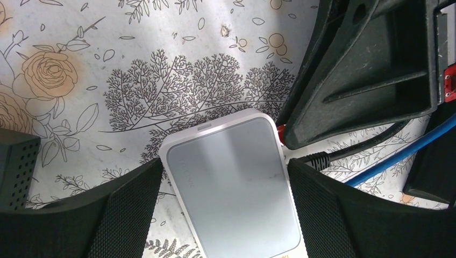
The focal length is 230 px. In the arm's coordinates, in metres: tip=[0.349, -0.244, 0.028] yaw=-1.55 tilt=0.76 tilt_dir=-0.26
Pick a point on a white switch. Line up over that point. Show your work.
White switch: pixel (232, 187)
Going straight down, the gripper lands at: (225, 160)
Error right in the image ≈ 0.002 m
Error up in the image ≈ -0.015 m
Image right, in the arm's axes = (cos(yaw), sin(yaw)) = (cos(-1.55), sin(-1.55)) = (0.021, -1.000)
Image up, in the arm's axes = (-sin(yaw), cos(yaw)) = (1.000, 0.021)
Move = error right · image right + error up · image up = 0.002 · (0.021, -1.000) + (-0.015) · (1.000, 0.021) = (-0.015, -0.002) m
Goal = tip + move = (0.349, -0.244) + (-0.015, -0.002) = (0.334, -0.246) m
Distance to move = √((-0.015)² + (-0.002)²) = 0.015 m
Lined up before the move (within 0.02 m)? 0.015 < 0.02, so yes
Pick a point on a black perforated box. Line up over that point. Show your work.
Black perforated box: pixel (16, 167)
Going straight down, the gripper lands at: (225, 160)
Error right in the image ≈ -0.109 m
Error up in the image ≈ 0.005 m (measured parallel to the ground, though from here the point appears below the landing spot)
Image right, in the arm's axes = (cos(yaw), sin(yaw)) = (cos(-1.55), sin(-1.55)) = (0.021, -1.000)
Image up, in the arm's axes = (-sin(yaw), cos(yaw)) = (1.000, 0.021)
Move = error right · image right + error up · image up = -0.109 · (0.021, -1.000) + 0.005 · (1.000, 0.021) = (0.003, 0.109) m
Goal = tip + move = (0.349, -0.244) + (0.003, 0.109) = (0.352, -0.135) m
Distance to move = √(0.003² + 0.109²) = 0.109 m
Lined up before the move (within 0.02 m)? 0.109 ≥ 0.02, so no
